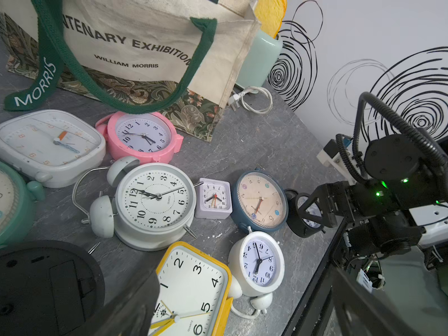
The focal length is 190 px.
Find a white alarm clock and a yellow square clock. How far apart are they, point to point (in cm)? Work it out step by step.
White alarm clock: at (50, 145), depth ≈ 24.3 cm
Yellow square clock: at (192, 309), depth ≈ 23.2 cm
Offset across the image ≈ 26.8 cm
Depth offset = 24.3 - 23.2 = 1.1 cm
Straight-line distance = √(offset across the image² + depth offset²) = √(26.8² + 1.1²) = 26.8 cm
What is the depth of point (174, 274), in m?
0.242
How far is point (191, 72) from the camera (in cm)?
26.1
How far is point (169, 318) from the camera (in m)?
0.217
